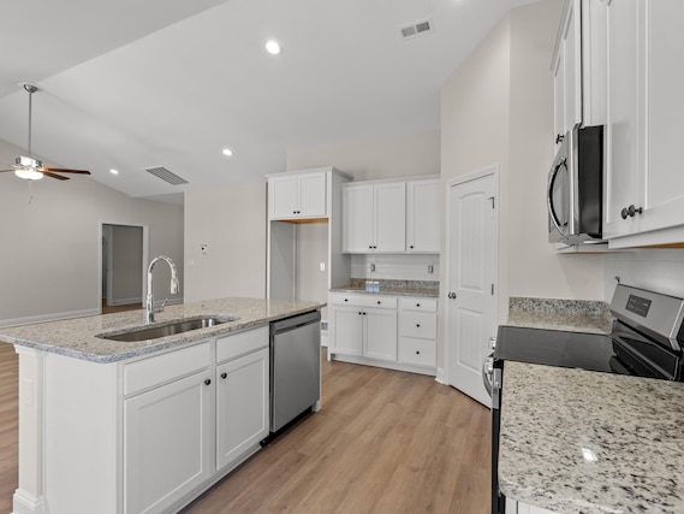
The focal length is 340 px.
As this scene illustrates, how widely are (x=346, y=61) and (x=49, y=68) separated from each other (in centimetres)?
360

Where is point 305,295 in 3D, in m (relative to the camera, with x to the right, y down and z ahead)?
(-0.56, 0.61, 5.36)

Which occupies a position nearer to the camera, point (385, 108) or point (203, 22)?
point (203, 22)

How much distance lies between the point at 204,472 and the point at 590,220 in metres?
2.19

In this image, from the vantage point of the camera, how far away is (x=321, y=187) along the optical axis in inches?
172

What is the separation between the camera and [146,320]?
214 cm

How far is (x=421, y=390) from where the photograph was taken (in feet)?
11.0

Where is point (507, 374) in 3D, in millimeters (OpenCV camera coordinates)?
(581, 411, 1157)

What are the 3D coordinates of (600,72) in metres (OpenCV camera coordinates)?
(0.88, -0.63, 1.12)

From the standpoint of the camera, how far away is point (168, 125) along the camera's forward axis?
16.8 feet

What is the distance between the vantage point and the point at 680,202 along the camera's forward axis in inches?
24.0

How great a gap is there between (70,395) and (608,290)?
310 centimetres

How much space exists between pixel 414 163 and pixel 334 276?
1.81 meters

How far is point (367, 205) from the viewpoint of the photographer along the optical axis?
4.31 metres

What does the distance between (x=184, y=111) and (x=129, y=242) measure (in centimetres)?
612

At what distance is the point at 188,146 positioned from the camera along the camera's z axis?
18.6 feet

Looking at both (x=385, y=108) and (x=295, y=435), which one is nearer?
(x=295, y=435)

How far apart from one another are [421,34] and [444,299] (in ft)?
8.14

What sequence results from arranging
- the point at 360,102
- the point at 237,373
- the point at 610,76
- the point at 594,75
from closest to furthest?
the point at 610,76 < the point at 594,75 < the point at 237,373 < the point at 360,102

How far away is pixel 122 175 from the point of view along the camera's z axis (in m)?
7.14

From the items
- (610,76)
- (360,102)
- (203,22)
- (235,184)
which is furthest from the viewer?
(235,184)

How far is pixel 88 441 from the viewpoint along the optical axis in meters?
1.58

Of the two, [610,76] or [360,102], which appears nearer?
[610,76]
